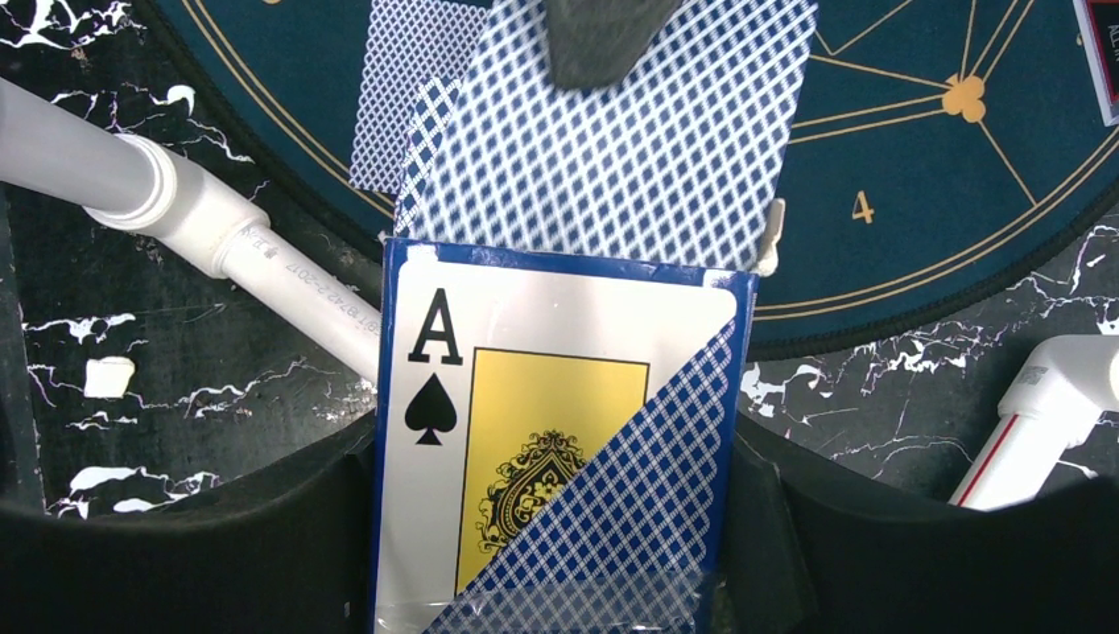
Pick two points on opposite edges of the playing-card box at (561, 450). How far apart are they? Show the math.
Physical size ≈ 6.2 cm
Endpoints: (379, 434), (725, 466)
Apparent size = √((725 - 379)² + (466 - 434)²) = 347 px
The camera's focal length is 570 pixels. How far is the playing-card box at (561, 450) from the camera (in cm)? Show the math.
Distance = focal length · physical size / apparent size = 570 · 6.2 / 347 = 10.2 cm
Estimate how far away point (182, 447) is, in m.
0.246
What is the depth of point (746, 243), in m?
0.101
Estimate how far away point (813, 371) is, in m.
0.273
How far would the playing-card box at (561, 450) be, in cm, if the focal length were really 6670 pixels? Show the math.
Distance = focal length · physical size / apparent size = 6670 · 6.2 / 347 = 119.2 cm
